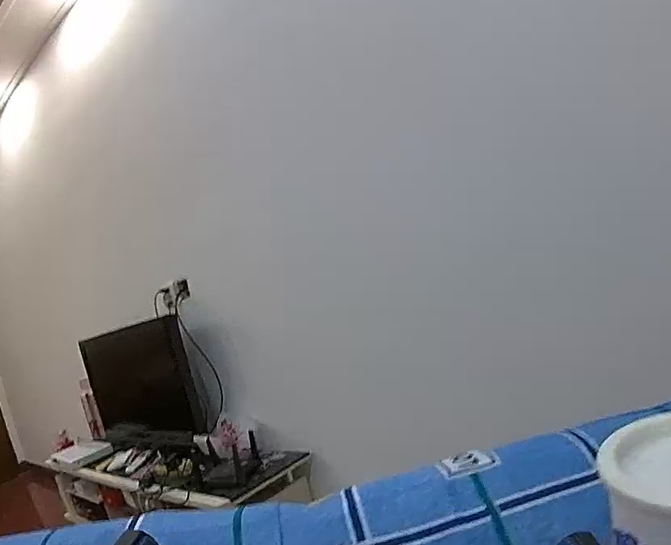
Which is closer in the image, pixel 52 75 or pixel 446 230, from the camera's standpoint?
pixel 446 230

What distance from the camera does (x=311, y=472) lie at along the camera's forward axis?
61.23 inches

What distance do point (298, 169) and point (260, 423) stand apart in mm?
867

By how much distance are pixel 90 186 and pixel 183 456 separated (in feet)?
4.63

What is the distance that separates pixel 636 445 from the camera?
0.20 meters

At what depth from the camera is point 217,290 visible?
173.1cm

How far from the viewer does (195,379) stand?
1.78m

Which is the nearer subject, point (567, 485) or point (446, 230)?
point (567, 485)

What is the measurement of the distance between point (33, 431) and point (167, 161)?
271.1 cm

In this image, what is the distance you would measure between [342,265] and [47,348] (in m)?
2.32

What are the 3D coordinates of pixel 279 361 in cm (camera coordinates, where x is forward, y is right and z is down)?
(158.8, -18.1, 28.4)

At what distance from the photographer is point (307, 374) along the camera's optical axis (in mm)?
1523

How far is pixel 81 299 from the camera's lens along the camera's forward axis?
2.38 metres

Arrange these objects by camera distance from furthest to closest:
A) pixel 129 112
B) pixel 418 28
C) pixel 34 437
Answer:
pixel 34 437, pixel 129 112, pixel 418 28

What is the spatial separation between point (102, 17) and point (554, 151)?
2.22 meters

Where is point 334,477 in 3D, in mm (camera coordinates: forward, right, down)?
(1501, -5, 651)

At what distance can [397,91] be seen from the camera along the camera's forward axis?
1.27m

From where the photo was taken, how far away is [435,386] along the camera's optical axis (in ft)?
4.19

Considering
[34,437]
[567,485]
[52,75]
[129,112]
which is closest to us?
[567,485]

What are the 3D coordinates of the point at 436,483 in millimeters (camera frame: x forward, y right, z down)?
(280, 62, 127)

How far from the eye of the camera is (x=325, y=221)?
1.44 m

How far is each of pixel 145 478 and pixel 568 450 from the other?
5.370ft

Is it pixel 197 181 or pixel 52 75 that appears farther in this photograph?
pixel 52 75
